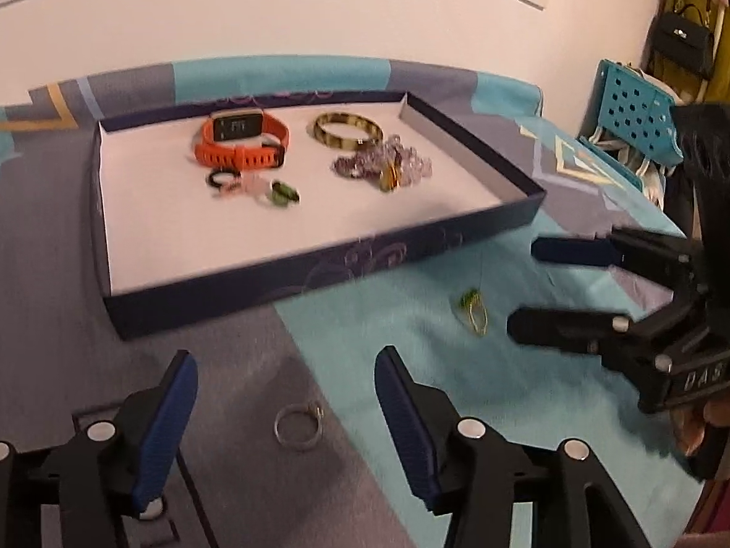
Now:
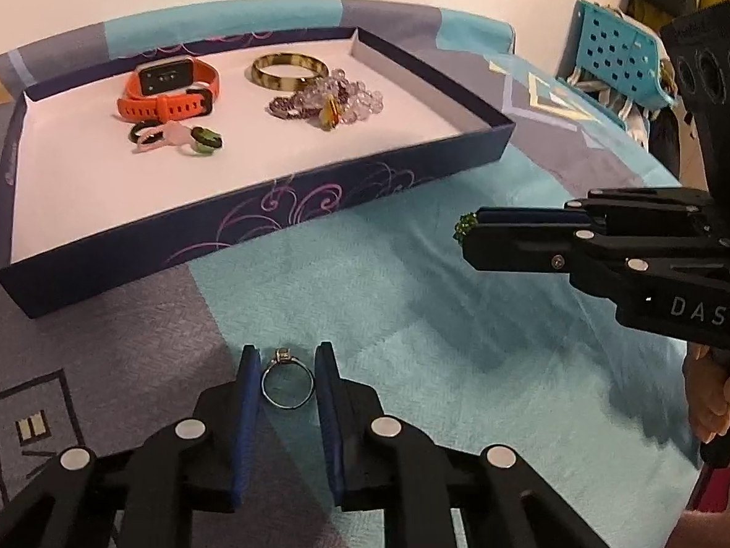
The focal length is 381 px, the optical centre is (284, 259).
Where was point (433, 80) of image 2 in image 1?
[475, 148]
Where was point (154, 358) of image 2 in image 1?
[249, 385]
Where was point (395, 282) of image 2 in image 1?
[448, 330]
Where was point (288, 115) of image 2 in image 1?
[351, 175]
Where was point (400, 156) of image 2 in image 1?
[454, 222]
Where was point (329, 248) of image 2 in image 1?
[394, 298]
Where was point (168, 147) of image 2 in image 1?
[246, 195]
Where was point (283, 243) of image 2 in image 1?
[355, 291]
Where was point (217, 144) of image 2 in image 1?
[294, 198]
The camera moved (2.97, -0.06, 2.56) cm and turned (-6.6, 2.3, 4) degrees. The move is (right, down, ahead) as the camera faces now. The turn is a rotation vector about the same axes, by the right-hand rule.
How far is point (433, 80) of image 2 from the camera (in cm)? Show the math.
Same point in image 1: (475, 148)
Lens distortion: too large to triangulate
Estimated depth ≈ 25.9 cm
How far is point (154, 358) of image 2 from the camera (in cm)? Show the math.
Same point in image 1: (249, 385)
Lens distortion: too large to triangulate
Estimated depth ≈ 12.9 cm
